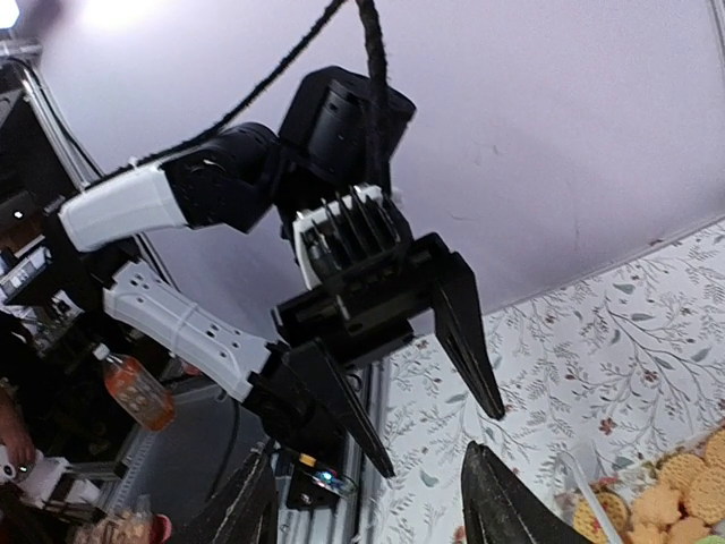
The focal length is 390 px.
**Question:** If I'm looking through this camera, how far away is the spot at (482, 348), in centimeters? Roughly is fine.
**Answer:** 18

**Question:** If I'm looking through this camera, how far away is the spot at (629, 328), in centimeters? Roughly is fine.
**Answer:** 38

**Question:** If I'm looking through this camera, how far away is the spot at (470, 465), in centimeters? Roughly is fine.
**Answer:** 9

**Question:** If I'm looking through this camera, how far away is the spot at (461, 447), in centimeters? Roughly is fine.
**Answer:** 38

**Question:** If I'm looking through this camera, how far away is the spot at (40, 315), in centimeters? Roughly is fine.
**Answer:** 242

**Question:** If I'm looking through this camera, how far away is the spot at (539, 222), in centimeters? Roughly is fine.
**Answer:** 53

